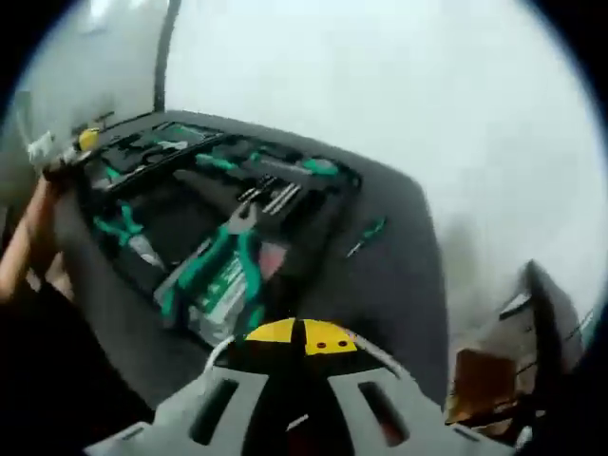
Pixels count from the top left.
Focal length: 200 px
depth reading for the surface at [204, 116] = 648 mm.
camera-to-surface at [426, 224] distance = 338 mm.
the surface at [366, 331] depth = 161 mm.
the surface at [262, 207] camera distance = 234 mm.
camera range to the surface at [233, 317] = 132 mm.
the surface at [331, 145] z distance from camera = 566 mm.
